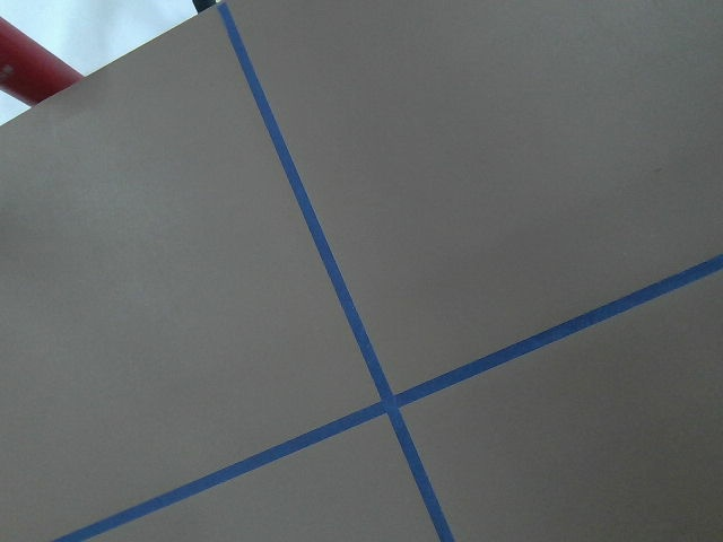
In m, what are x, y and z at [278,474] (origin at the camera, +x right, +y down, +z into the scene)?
(-0.067, 0.160, 0.419)

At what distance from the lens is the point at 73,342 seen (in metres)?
0.472

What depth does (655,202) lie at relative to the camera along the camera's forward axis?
391 mm

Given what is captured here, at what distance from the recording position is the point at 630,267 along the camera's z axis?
0.388m

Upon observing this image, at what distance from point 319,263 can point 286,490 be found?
0.183m

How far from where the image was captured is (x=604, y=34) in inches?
16.36

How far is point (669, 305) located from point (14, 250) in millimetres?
568

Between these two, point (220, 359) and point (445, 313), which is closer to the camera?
point (445, 313)

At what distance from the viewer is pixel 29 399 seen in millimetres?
473

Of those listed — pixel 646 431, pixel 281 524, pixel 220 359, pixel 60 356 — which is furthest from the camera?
pixel 60 356

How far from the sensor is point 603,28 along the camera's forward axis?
41.6 cm

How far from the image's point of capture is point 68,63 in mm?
641

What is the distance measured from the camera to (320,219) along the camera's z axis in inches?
17.39

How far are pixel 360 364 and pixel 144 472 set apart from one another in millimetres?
207

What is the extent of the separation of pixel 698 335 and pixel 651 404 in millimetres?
60

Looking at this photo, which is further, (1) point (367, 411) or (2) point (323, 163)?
(2) point (323, 163)

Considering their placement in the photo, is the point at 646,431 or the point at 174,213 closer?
the point at 646,431

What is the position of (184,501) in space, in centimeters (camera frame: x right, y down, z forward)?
(-14.6, 18.7, 43.1)

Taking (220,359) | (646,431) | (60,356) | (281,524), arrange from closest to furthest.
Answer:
(646,431)
(281,524)
(220,359)
(60,356)

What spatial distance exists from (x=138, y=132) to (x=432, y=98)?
272 millimetres

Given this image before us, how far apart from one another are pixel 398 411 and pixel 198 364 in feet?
0.570

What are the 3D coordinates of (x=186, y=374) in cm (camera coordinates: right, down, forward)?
(-14.8, 8.5, 44.6)

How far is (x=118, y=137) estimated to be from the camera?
1.619ft
